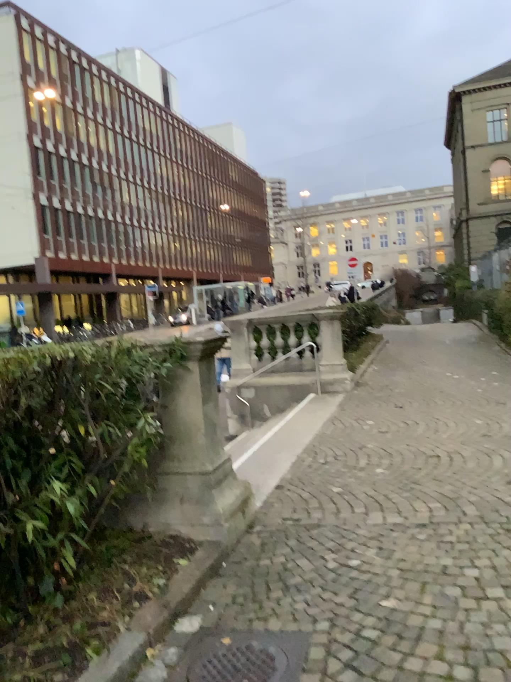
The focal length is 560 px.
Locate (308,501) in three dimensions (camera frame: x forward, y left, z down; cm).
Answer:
(452, -44, 134)

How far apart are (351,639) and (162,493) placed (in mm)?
1682

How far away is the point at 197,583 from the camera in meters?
3.30

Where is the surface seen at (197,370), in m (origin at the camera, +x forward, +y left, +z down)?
(3.95, 0.40, 0.26)

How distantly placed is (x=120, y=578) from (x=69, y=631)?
0.53 metres

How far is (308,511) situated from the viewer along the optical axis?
431 centimetres

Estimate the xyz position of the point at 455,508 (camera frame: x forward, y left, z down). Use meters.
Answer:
(4.03, -1.44, 1.25)

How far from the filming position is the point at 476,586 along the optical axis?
297 centimetres

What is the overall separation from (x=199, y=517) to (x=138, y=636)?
1201 millimetres

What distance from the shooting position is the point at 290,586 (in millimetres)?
3234

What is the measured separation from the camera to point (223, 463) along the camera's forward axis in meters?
4.14

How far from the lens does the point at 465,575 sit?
3086 millimetres

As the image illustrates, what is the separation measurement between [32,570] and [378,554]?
201cm

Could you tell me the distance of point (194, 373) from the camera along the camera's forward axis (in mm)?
3943

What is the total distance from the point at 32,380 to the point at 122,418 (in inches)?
27.1

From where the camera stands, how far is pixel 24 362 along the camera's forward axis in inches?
104

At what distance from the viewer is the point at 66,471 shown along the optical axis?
3.02 m
